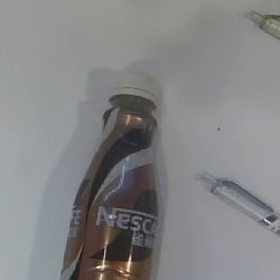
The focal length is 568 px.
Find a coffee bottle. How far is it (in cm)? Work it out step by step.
Location: (116, 215)
Opposite edges: (78, 191), (160, 204)
Span in the image = sqrt((160 - 78)^2 + (204 - 191)^2) = 83 px
Physical span: about 5.4 cm
Depth = focal length * physical span / span in the image = 568 * 5.4 / 83 = 37.0 cm
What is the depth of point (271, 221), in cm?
41.6
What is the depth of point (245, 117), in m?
0.43
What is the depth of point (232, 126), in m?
0.43
